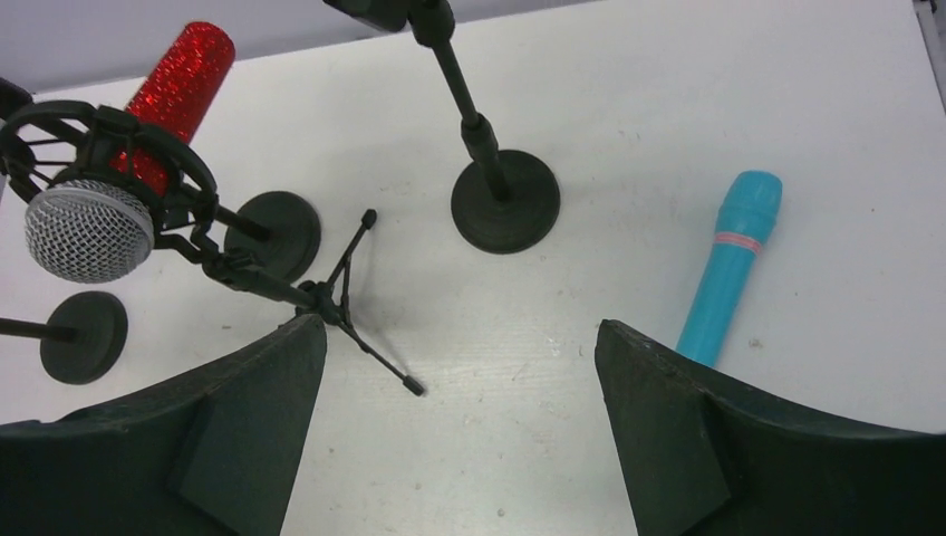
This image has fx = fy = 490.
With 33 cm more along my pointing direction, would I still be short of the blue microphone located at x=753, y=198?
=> Nope.
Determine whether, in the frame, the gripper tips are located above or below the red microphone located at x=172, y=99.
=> Below.
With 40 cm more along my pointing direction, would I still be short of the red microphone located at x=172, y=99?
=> Nope.
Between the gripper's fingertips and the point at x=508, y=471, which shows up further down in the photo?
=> The point at x=508, y=471.
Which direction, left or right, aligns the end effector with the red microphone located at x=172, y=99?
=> left
